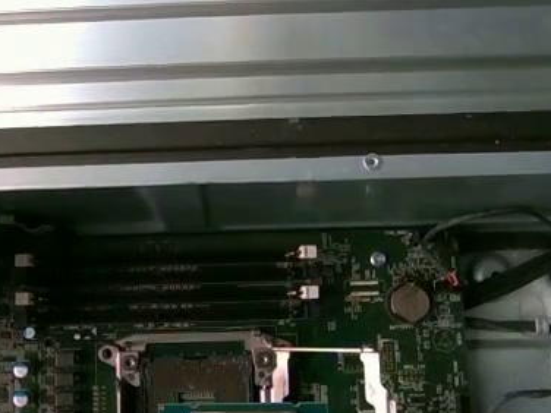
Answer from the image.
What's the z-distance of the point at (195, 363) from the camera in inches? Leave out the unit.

11.7

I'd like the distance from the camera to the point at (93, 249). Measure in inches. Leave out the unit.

12.1

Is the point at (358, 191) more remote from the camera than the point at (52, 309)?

no

